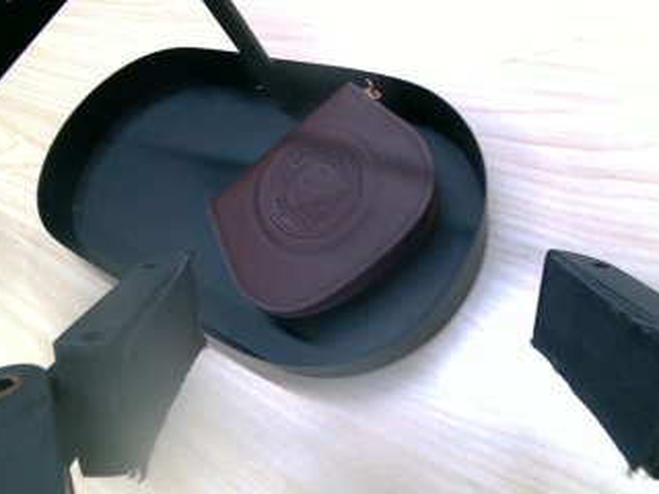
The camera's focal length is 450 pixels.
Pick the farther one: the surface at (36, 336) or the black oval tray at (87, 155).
The black oval tray at (87, 155) is deeper.
